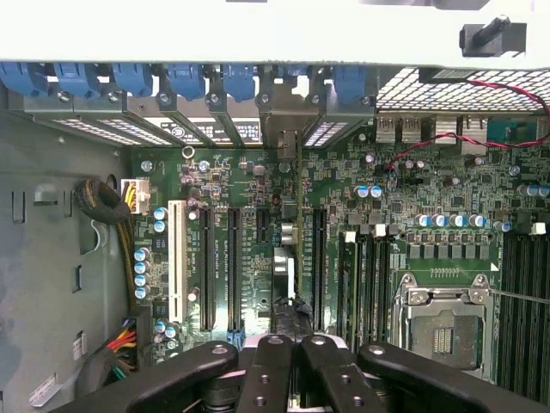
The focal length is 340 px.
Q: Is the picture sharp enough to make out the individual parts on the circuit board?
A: Yes, the board is reasonably in focus, and many of its individual components can be made out.
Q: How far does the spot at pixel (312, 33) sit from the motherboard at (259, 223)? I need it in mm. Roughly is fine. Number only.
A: 162
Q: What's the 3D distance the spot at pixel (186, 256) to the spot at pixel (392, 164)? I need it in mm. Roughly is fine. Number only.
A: 158
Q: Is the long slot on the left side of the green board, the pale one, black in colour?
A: No, that slot is a cream or off-white colour.
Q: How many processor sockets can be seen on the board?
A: There is one processor socket, on the right side of the board.
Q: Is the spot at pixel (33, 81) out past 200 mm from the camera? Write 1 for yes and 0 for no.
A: 0
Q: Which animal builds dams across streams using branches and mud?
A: Beavers build dams across streams using branches and mud.
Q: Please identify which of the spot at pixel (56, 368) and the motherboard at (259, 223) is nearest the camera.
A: spot at pixel (56, 368)
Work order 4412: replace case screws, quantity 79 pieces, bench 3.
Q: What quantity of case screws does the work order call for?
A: The work order calls for 79 pieces.
